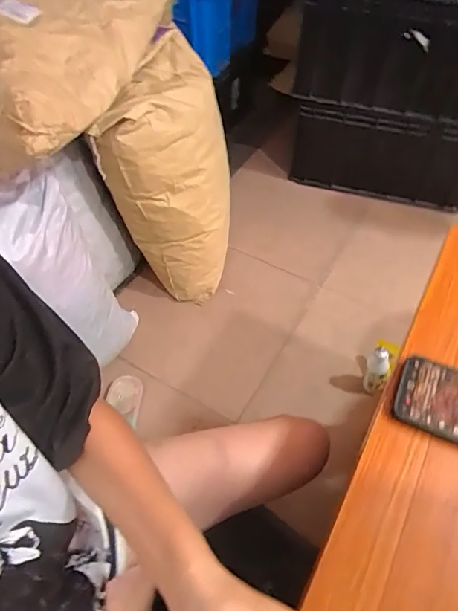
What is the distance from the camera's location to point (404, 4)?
1151 millimetres

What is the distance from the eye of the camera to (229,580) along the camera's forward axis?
0.26 metres

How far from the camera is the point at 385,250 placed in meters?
1.51

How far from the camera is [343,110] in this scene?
4.721 feet

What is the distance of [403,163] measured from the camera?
1.78 meters

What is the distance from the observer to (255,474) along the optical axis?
586 mm

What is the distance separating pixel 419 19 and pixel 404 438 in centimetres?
115.1

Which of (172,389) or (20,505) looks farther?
(172,389)

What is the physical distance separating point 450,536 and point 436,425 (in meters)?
0.10

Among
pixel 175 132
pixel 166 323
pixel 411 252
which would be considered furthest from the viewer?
pixel 411 252

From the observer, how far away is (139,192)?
1087mm

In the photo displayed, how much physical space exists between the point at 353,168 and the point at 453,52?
724mm

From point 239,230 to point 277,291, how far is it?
283 millimetres

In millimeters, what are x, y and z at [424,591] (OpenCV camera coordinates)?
(165, 242, 384)

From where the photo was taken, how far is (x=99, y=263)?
1.26m

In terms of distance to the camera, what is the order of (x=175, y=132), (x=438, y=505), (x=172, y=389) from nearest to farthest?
(x=438, y=505)
(x=175, y=132)
(x=172, y=389)

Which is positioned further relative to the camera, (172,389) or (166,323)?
(166,323)

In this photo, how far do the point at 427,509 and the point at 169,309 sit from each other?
1012 mm

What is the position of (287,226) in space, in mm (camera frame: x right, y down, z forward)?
(204, -277, 1585)

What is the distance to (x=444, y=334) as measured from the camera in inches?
21.64

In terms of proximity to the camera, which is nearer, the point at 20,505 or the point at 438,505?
the point at 20,505

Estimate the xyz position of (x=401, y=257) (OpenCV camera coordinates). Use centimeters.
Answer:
(55.8, -15.5, 146.9)

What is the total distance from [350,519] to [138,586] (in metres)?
0.33
